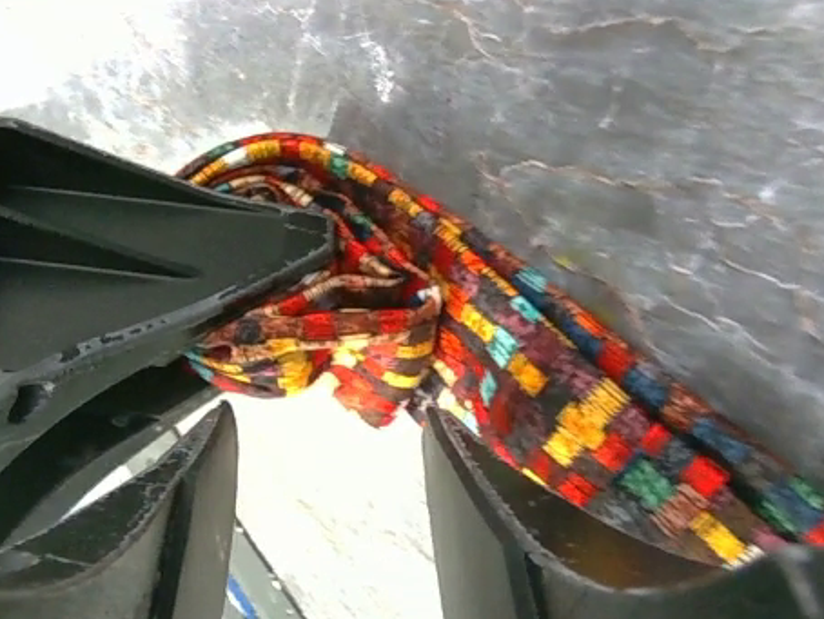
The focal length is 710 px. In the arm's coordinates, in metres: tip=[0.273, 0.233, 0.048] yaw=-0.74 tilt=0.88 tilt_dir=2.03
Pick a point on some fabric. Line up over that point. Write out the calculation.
Fabric: at (423, 316)
Where the gripper would land: (407, 381)
Gap right in the image ≈ 0.002 m
Gap up in the image ≈ 0.018 m
Image right, in the arm's axes = (cos(yaw), sin(yaw)) = (cos(-0.74), sin(-0.74)) = (0.738, -0.674)
Image up, in the arm's axes = (-sin(yaw), cos(yaw)) = (0.674, 0.738)
Move = gap right * image right + gap up * image up = 0.002 * (0.738, -0.674) + 0.018 * (0.674, 0.738) = (0.014, 0.012) m
Goal = tip + move = (0.273, 0.233) + (0.014, 0.012) = (0.287, 0.245) m
Distance to move = sqrt(0.014^2 + 0.012^2) = 0.018 m
Lined up already (within 0.02 m)? 0.018 < 0.02, so yes
